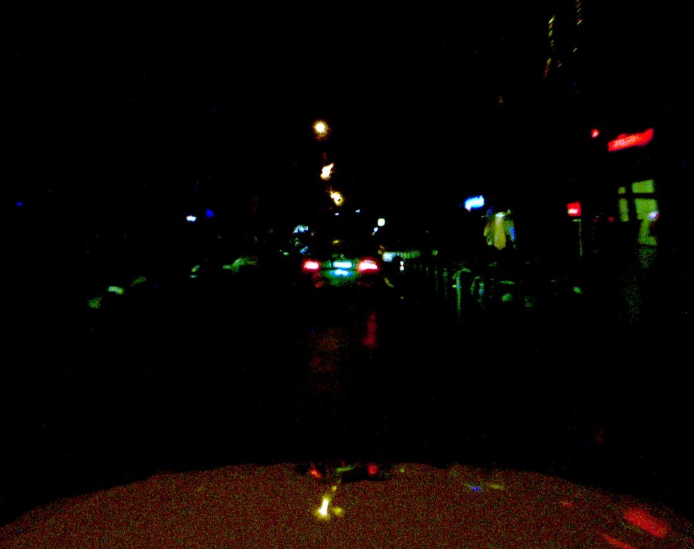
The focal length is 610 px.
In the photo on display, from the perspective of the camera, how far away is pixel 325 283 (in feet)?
54.1

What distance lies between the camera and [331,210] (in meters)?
16.5

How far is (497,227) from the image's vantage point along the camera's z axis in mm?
42032

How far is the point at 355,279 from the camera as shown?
16.5 meters

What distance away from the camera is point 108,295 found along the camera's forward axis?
1409 centimetres

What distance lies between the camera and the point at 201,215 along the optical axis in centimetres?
3958
